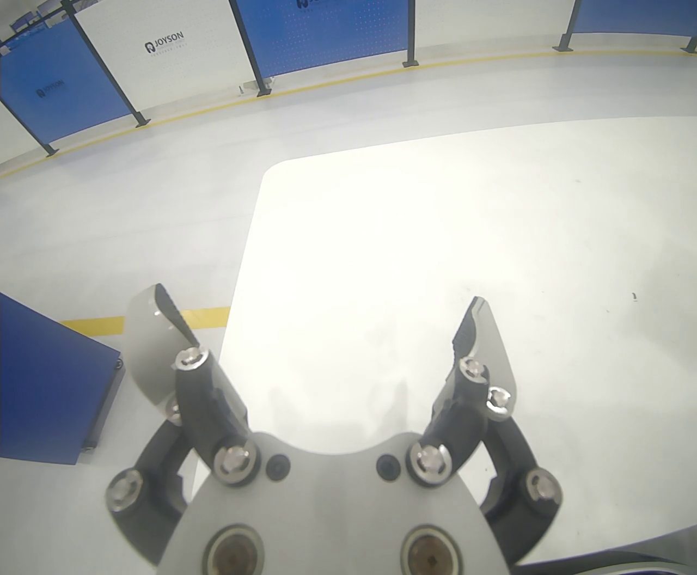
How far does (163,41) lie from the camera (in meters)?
2.29

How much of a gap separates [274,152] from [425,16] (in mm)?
1910

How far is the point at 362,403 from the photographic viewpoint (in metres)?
0.26

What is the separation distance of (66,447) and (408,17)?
12.411 feet

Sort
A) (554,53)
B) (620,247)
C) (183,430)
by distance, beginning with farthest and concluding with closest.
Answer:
(554,53) → (620,247) → (183,430)

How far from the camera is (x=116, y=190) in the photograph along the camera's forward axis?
6.935ft

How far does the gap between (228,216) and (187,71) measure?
7.102 ft

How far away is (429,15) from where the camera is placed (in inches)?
85.31

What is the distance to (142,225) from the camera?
1786 mm

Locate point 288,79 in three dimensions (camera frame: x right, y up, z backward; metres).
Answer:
(-0.538, 2.247, -2.734)

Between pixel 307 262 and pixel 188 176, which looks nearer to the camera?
pixel 307 262

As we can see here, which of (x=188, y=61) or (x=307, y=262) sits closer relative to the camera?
(x=307, y=262)

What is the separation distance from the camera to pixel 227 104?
2.69 metres

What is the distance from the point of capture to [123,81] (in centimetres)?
257.2

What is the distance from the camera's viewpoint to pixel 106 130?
2920 millimetres

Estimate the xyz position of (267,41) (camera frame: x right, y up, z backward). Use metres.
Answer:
(-0.680, 2.358, -2.363)

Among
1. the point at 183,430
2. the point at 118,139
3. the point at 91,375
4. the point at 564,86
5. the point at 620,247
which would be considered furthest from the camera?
the point at 118,139

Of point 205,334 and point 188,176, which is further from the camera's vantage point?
point 188,176

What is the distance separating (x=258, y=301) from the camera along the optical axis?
0.35 metres

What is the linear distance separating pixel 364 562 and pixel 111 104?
4310 millimetres

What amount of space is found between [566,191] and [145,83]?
152.80 inches

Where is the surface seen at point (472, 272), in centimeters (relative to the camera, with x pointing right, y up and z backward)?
(16.5, 1.9, -32.0)

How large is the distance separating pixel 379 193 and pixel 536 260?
0.24 meters
